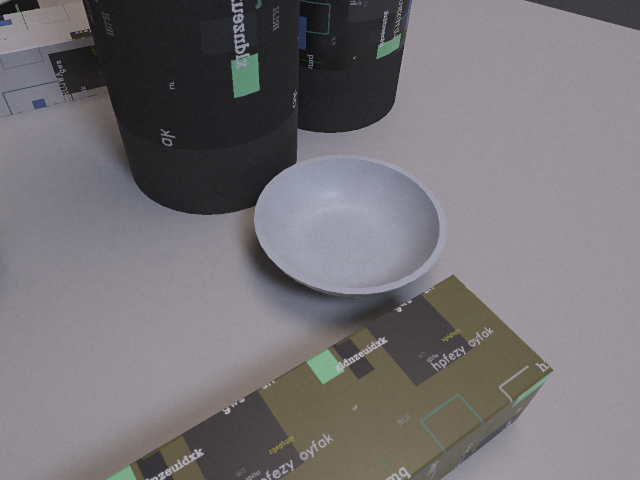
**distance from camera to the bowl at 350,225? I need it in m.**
0.259

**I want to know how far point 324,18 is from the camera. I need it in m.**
0.262

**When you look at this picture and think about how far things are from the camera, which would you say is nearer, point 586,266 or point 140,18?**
point 140,18

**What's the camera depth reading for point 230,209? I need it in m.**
0.265

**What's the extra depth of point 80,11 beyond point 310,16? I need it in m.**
0.057

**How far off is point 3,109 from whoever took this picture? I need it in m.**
0.306

